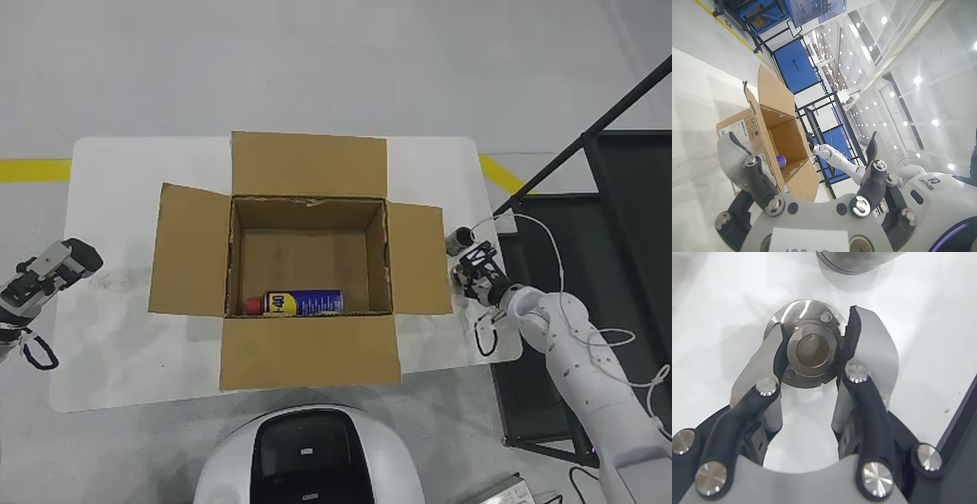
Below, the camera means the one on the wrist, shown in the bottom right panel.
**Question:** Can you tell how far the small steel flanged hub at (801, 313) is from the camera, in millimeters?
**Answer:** 126 millimeters

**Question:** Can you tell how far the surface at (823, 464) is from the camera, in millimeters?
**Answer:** 170 millimeters

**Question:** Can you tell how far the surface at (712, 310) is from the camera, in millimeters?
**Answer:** 127 millimeters

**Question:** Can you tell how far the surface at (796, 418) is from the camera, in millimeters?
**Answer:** 157 millimeters

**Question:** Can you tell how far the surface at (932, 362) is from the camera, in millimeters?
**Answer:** 161 millimeters

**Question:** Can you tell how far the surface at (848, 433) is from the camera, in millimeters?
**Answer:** 91 millimeters

